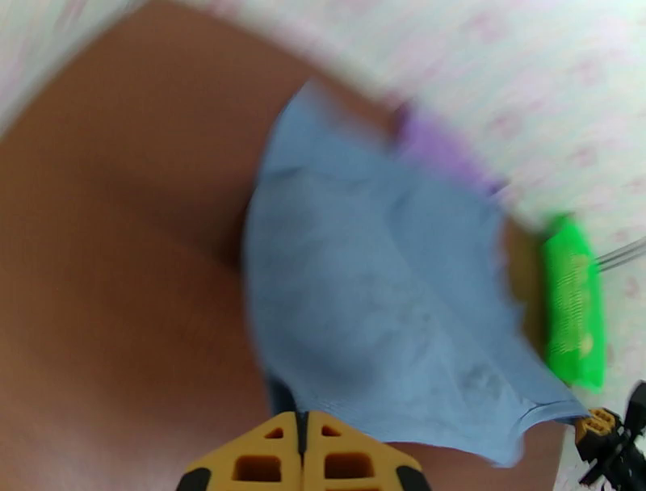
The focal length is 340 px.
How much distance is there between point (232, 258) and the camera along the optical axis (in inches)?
11.01

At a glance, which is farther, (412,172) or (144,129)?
(412,172)

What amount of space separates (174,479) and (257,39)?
497 mm

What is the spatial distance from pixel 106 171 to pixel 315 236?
0.193 metres

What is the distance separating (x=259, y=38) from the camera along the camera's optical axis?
1.269 ft

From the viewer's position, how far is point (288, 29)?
42.3 cm

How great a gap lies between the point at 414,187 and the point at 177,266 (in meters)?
0.293

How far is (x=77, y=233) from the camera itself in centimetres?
21.8

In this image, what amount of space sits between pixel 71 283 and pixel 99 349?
2.13 inches

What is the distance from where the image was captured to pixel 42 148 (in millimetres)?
215

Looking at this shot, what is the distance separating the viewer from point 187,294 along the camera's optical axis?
25.1cm

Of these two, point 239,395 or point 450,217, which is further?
point 450,217

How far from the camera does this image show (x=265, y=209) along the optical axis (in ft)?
0.972

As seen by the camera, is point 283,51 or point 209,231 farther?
point 283,51

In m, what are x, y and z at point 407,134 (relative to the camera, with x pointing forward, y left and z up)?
(0.431, -0.136, 0.165)

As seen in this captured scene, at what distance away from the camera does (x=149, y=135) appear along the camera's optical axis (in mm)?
273

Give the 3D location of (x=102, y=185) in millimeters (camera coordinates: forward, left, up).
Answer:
(239, 171, 58)
